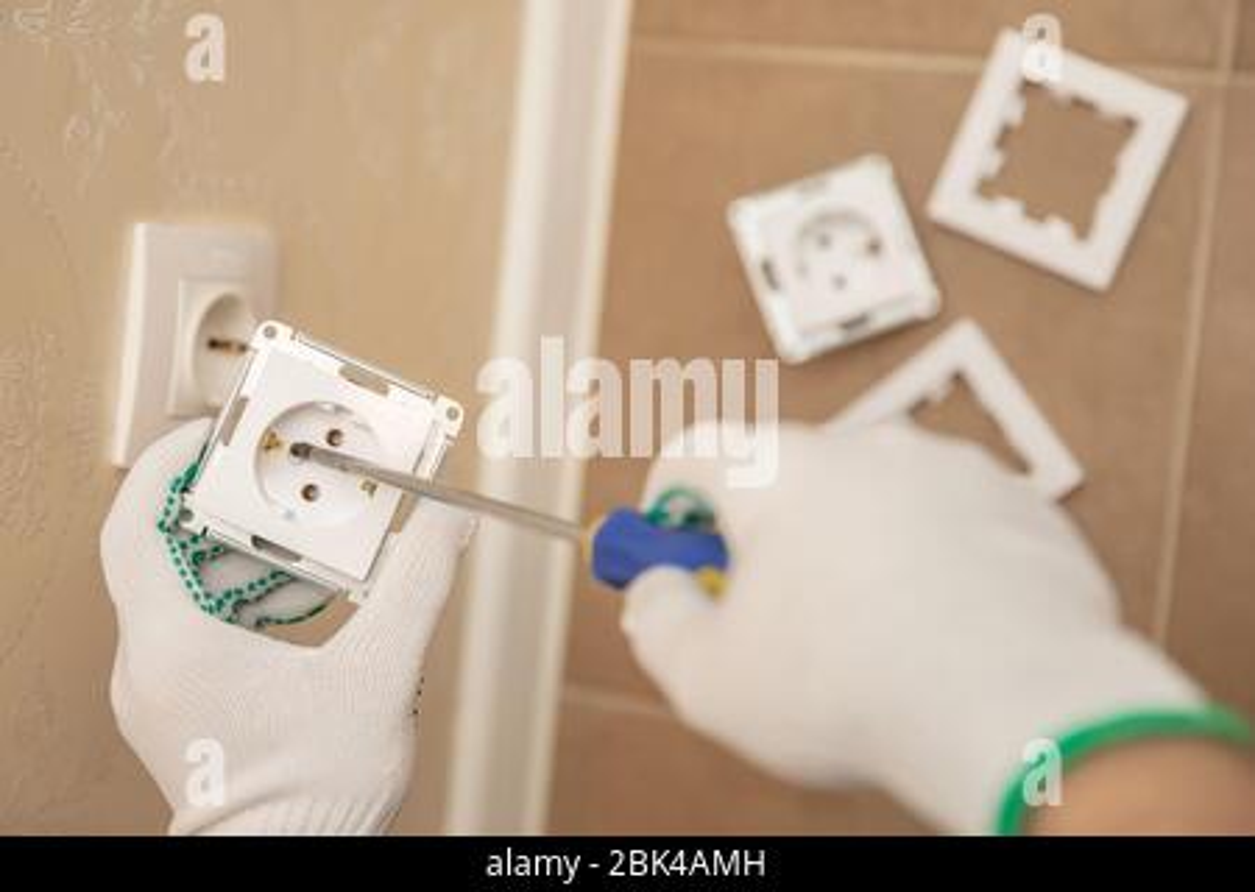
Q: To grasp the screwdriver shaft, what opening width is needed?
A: 5mm
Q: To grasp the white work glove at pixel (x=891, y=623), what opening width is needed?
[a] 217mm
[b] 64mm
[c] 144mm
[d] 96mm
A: [d]
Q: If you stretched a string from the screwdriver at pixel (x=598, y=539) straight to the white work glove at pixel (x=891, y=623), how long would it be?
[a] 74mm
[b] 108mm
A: [b]
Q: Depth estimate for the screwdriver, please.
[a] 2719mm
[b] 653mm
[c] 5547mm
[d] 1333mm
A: [b]
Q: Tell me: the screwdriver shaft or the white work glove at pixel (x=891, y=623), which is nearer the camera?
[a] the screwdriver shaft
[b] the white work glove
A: [b]
